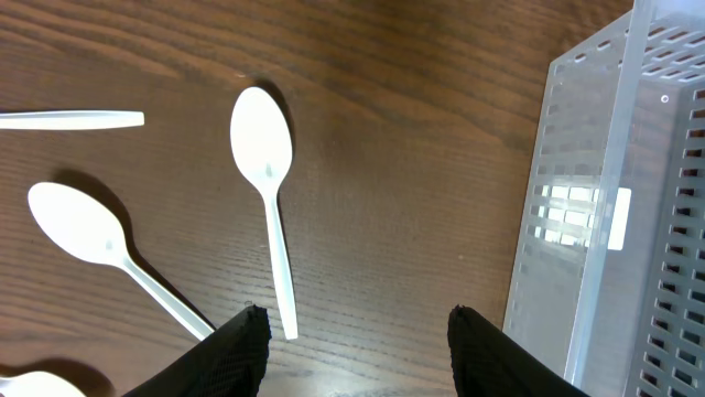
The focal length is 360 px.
**If this photo were printed on thin paper and viewed from the back against a light, which side would the white handle located at (62,120) be on, left or right?**
right

**Which way, left or right in the image, would the white spoon located at (260,139) be shoved if the white handle located at (62,120) were pushed straight into it?**
right

